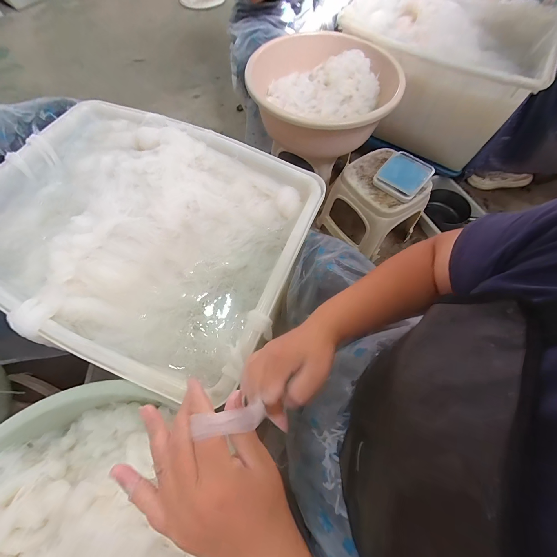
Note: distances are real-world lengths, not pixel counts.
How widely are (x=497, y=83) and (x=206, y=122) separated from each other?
1184mm

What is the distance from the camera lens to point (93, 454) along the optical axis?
0.398 metres

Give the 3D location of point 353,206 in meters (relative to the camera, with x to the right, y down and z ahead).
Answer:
(0.236, -0.228, 0.830)

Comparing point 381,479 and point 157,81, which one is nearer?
point 381,479

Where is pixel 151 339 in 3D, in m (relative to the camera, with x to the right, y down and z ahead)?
(-0.219, 0.105, 0.454)

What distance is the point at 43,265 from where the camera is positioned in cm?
49.2

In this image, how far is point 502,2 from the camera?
3.823ft

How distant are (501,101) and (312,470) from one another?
112.1 cm

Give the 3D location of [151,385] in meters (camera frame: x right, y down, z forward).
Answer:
(-0.189, 0.160, 0.393)

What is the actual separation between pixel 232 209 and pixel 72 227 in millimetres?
317

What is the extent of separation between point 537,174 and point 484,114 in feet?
1.535

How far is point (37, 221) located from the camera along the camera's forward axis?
1.842ft

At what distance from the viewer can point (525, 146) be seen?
0.977 metres

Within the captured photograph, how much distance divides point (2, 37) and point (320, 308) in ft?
8.134

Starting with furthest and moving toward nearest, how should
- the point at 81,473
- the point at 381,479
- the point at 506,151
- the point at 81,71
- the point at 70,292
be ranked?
the point at 81,71
the point at 506,151
the point at 70,292
the point at 81,473
the point at 381,479

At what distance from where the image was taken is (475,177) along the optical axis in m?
1.122

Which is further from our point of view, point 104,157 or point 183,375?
point 104,157

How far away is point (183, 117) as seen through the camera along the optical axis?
1.346 m

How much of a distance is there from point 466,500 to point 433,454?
2.9 centimetres

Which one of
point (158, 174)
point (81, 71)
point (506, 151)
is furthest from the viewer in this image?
point (81, 71)

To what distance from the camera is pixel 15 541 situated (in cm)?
32.6

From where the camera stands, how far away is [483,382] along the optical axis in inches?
7.03

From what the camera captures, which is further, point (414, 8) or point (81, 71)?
point (81, 71)
